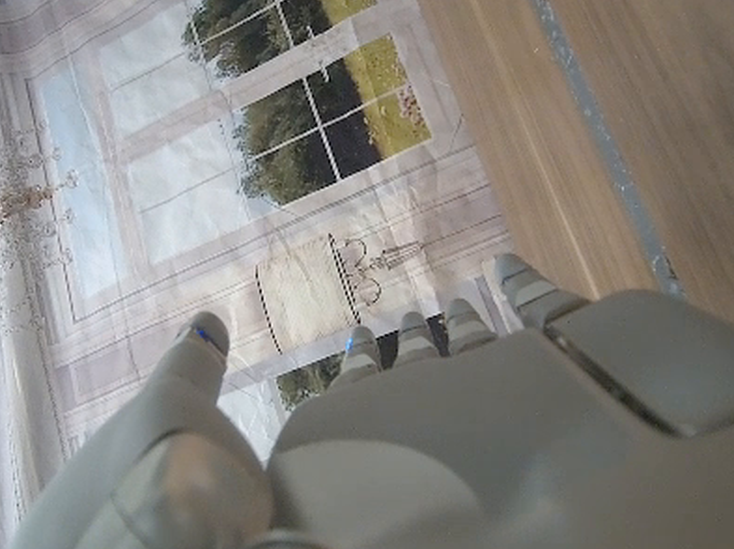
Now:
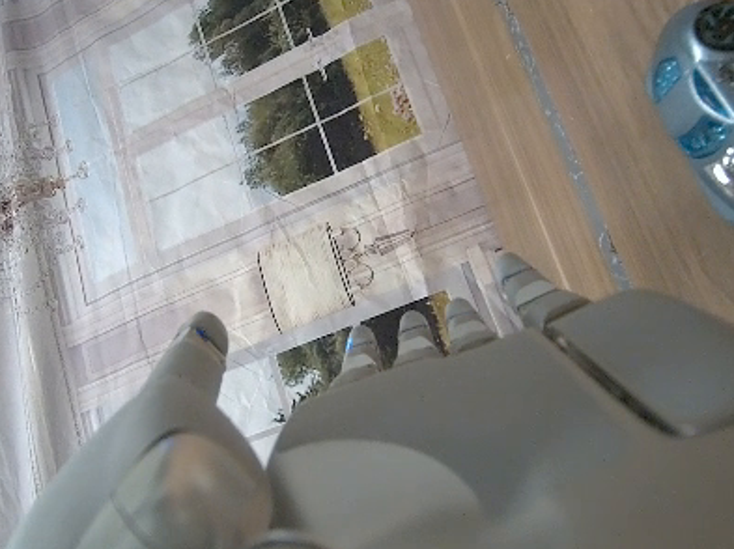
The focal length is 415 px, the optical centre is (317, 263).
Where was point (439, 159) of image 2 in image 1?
[451, 165]
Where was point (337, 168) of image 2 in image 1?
[340, 176]
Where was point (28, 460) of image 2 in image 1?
[13, 489]
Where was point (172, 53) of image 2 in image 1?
[165, 54]
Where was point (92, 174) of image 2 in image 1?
[81, 183]
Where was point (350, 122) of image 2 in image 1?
[353, 125]
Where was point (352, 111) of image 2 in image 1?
[356, 113]
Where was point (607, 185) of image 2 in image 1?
[669, 200]
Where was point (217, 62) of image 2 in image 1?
[212, 63]
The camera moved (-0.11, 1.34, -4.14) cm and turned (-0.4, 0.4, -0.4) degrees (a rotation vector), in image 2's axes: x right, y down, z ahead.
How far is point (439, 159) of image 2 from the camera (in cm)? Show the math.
In image 1: (451, 165)
Lens distortion: small, but non-square pixels can throw off triangulation
Depth by eye ~ 55.4 cm
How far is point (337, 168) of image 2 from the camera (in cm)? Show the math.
In image 1: (340, 176)
Lens distortion: small, but non-square pixels can throw off triangulation
Depth by eye ~ 58.9 cm
